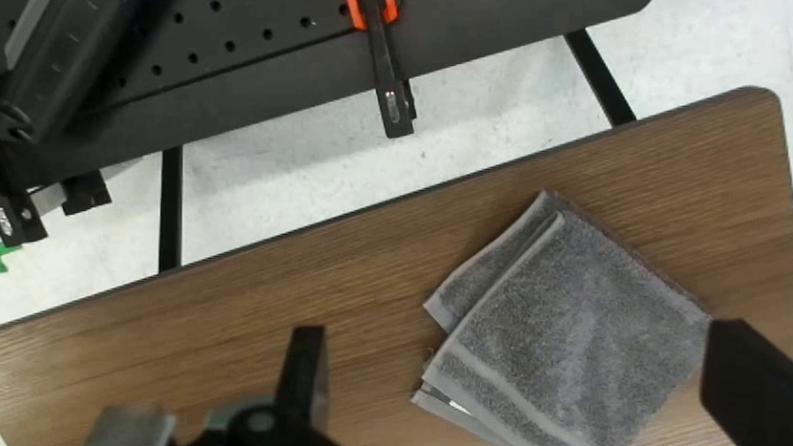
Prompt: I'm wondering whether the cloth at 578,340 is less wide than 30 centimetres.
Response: Yes

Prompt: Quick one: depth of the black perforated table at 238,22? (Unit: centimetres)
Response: Close to 45.9 centimetres.

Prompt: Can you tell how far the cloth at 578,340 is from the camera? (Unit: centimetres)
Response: About 52.5 centimetres from the camera.

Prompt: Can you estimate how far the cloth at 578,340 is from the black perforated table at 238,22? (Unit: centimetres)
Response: Roughly 32.9 centimetres in a straight line.

